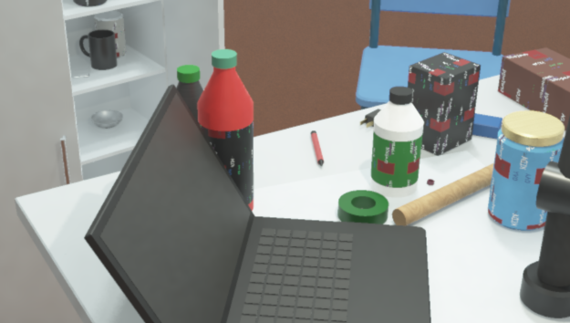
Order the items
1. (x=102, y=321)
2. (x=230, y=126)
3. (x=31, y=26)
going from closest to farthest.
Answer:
(x=102, y=321), (x=230, y=126), (x=31, y=26)

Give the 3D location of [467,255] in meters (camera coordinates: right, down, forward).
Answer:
(0.219, 0.114, 1.061)

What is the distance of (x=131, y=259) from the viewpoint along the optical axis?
802 millimetres

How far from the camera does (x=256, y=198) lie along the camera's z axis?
1.175m

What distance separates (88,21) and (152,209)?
5.151ft

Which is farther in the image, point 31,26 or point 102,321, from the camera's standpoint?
point 31,26

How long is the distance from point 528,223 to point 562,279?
160mm

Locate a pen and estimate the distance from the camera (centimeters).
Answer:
(316, 148), 128.3 centimeters

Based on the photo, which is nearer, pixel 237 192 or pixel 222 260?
pixel 222 260

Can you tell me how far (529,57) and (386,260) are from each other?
0.585 meters

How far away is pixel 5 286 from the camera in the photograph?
7.185 feet

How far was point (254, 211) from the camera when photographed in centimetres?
114.7

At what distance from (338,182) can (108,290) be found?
1.201ft

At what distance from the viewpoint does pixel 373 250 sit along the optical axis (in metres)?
1.049

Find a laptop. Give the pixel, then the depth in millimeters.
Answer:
[258, 275], 1002 millimeters

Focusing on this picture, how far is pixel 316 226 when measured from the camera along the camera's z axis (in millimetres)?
1093

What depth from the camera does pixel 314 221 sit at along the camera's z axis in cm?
110.4

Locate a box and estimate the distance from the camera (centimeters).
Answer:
[444, 99], 124.1 centimeters

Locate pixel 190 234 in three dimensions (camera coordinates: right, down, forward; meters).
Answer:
(-0.099, 0.077, 0.929)

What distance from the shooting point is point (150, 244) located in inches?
33.22
